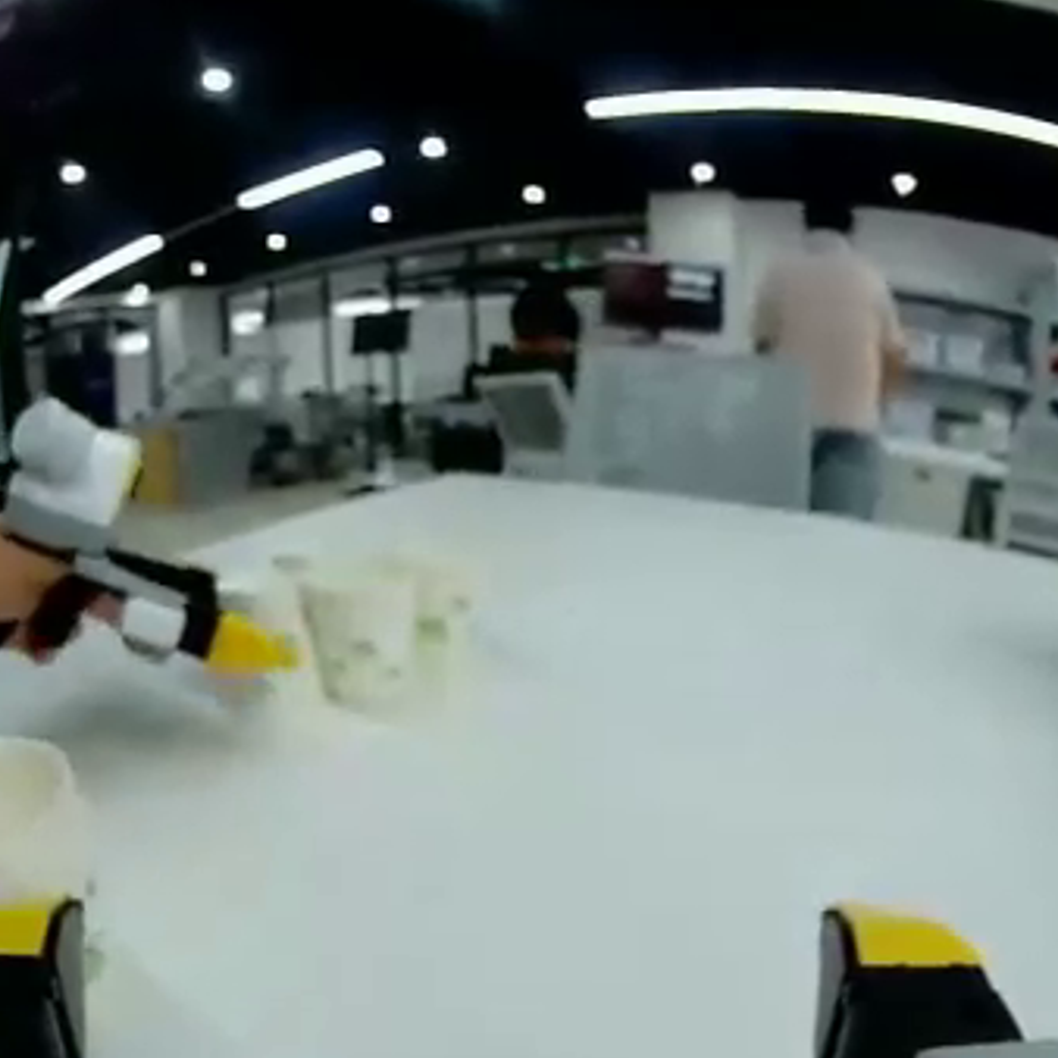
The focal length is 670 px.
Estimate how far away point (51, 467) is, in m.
0.292
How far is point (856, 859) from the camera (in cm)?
25.0
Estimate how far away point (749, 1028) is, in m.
0.180
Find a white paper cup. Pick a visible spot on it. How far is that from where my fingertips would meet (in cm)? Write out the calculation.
Where the fingertips would meet: at (495, 891), depth ≈ 12.8 cm
White paper cup: at (358, 608), depth ≈ 39.3 cm
Forward = object depth - fingertip depth = 39.3 - 12.8 = 26.5 cm
Right of the fingertips ≈ -6.0 cm
Down from the fingertips ≈ -6.2 cm
Total distance = √(forward² + right² + down²) = √(26.5² + (-6.0)² + (-6.2)²) = 27.9 cm
